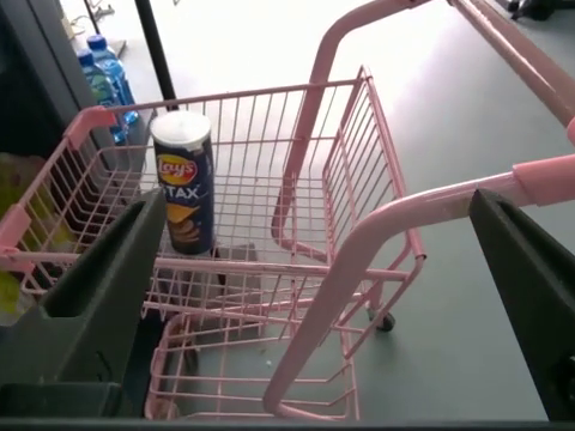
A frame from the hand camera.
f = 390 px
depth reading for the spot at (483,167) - 169.6 cm
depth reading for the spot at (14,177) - 57.7 cm
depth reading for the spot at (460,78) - 213.7 cm
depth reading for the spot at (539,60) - 33.4 cm
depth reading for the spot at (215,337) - 106.8 cm
